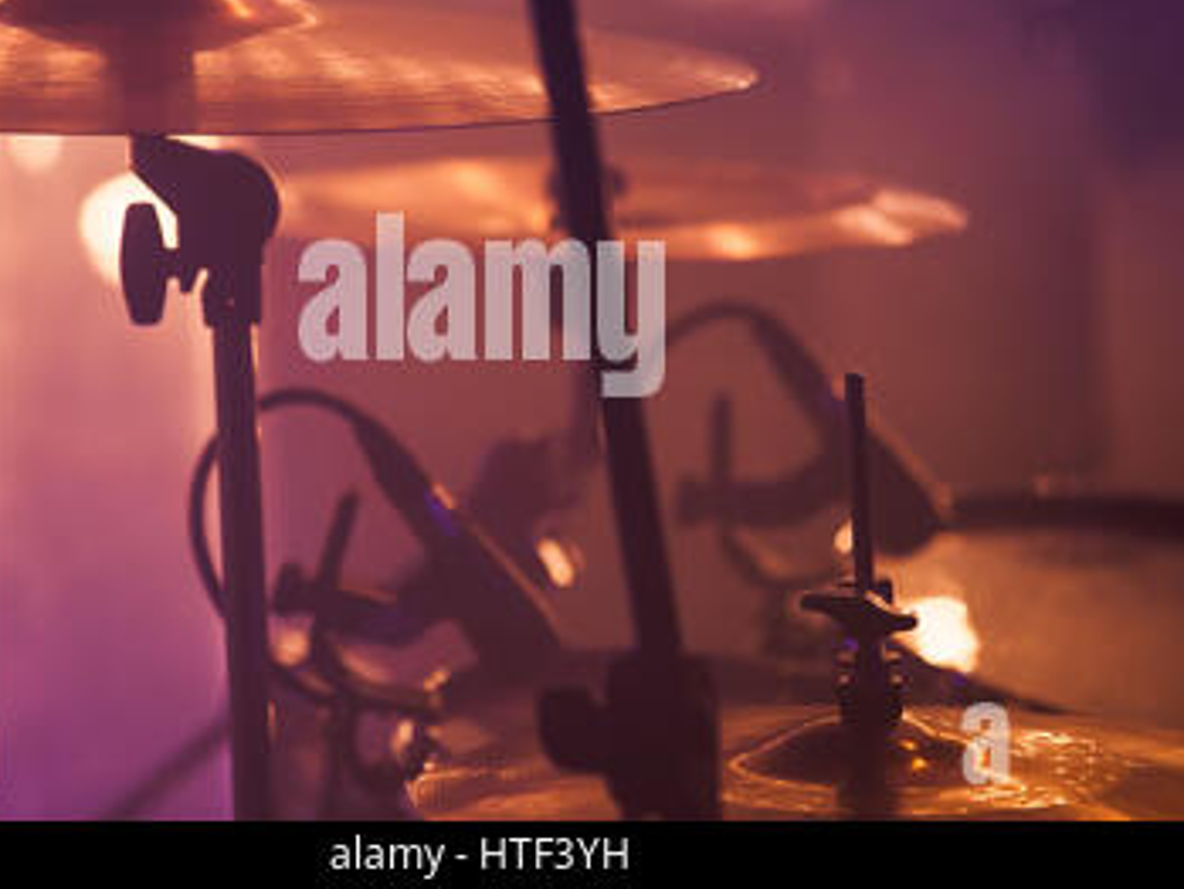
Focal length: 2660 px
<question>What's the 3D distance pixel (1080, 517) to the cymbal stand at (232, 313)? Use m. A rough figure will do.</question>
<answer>0.88</answer>
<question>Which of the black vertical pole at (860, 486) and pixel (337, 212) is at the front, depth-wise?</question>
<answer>black vertical pole at (860, 486)</answer>
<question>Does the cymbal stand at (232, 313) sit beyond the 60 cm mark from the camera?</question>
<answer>Yes.</answer>
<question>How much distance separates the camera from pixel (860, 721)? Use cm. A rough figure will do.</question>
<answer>123</answer>
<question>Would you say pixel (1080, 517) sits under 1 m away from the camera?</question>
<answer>No.</answer>
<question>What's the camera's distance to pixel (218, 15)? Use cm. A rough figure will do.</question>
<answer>138</answer>
